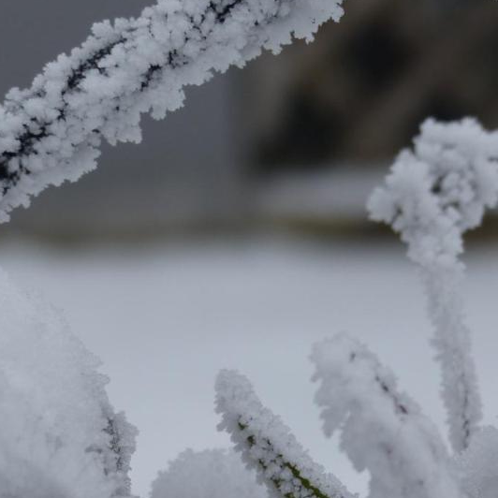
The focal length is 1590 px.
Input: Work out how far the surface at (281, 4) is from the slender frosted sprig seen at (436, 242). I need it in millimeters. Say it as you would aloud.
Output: Forty-seven millimetres.
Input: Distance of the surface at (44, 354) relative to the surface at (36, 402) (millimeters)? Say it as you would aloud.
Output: Six millimetres.
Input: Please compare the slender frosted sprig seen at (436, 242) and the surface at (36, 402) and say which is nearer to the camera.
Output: The surface at (36, 402).
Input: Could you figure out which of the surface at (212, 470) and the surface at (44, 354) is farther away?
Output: The surface at (212, 470).
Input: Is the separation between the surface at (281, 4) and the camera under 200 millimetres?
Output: Yes.
